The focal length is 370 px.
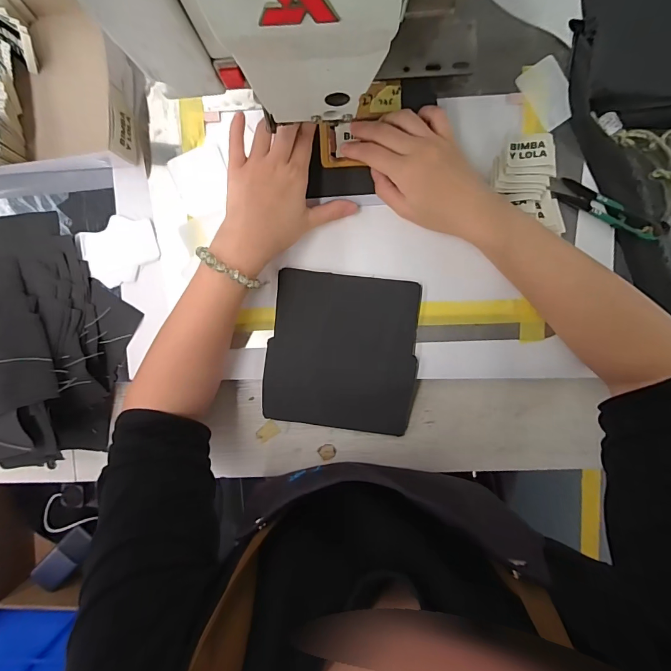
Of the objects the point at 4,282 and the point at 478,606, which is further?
the point at 4,282

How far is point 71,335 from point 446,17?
0.477 m

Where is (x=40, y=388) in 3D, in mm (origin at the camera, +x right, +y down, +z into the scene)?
(-278, 50, 346)

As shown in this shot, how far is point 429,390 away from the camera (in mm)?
398

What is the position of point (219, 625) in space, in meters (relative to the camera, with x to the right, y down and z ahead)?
(-0.068, 0.171, 0.215)

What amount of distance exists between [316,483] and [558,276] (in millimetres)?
288

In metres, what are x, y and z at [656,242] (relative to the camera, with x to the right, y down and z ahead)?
(0.313, -0.090, 0.357)

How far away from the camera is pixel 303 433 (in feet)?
1.346

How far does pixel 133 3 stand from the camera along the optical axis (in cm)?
17.5

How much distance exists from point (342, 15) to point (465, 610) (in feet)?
1.118

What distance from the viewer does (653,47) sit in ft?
0.983

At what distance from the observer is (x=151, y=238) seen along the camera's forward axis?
0.381m

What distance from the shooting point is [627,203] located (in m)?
0.357

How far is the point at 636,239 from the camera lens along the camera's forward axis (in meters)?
0.356

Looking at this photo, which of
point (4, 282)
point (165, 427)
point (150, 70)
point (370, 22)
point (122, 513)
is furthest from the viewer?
point (4, 282)

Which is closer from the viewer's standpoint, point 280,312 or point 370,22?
point 370,22

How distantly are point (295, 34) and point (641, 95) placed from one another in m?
0.320

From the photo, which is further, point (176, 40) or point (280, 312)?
point (280, 312)

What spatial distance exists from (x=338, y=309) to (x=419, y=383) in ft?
0.393

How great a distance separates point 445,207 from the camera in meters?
0.318

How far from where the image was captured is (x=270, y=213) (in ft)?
1.066

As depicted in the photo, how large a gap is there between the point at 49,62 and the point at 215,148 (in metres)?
0.198

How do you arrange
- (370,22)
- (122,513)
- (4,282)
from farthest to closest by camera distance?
1. (4,282)
2. (122,513)
3. (370,22)
